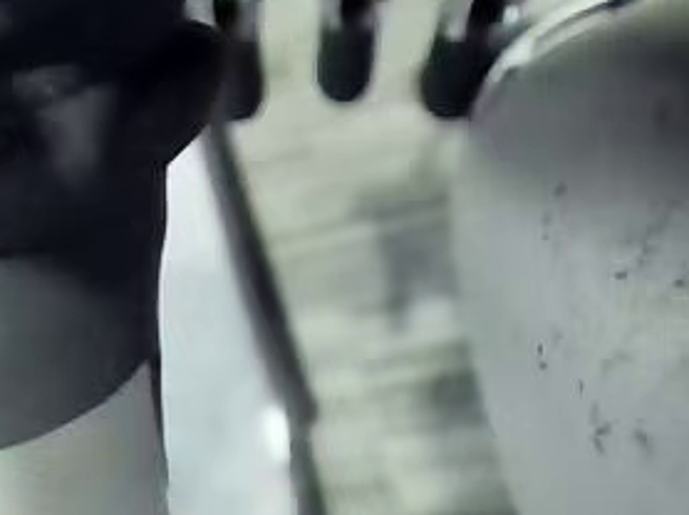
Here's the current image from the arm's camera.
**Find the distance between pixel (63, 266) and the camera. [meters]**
0.067 meters.

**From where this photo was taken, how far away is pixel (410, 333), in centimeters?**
65.6 centimeters.

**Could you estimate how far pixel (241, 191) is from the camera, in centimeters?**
65.9 centimeters.

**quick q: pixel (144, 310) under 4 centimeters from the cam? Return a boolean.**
False

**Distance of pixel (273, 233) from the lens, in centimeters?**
66.2 centimeters.

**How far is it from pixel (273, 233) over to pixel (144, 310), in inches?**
23.0 inches.

